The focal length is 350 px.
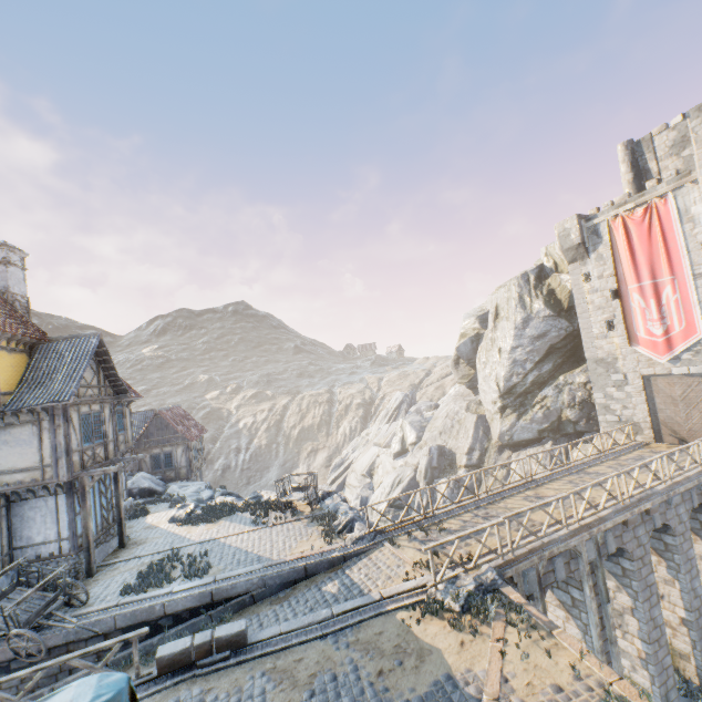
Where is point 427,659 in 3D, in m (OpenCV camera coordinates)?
(1.70, 6.82, 7.83)

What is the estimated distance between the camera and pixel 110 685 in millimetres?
4295

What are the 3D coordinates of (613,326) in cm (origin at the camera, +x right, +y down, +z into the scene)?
(1733, -161, 2328)

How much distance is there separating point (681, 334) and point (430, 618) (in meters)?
20.0

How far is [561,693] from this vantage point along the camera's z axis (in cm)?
661

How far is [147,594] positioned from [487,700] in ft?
35.7

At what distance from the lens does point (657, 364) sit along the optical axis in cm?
2013

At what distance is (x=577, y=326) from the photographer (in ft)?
84.2

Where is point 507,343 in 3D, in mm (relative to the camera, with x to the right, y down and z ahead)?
(13004, -560, 29346)

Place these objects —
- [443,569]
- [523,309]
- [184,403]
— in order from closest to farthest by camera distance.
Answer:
[443,569] < [523,309] < [184,403]

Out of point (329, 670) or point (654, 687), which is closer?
point (329, 670)

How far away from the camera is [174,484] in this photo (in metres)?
27.3

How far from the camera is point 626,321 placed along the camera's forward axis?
69.7 ft

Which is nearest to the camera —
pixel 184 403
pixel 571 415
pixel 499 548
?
pixel 499 548

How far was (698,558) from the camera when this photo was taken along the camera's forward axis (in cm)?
1643

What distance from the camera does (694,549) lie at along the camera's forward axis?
16510 mm

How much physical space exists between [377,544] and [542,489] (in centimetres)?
823

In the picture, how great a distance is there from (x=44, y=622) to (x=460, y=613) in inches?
484

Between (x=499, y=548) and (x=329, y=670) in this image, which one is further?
(x=499, y=548)

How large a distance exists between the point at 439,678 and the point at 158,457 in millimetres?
28014

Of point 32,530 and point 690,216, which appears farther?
point 690,216

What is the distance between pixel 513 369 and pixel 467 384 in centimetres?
1015

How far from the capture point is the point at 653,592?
13.6m
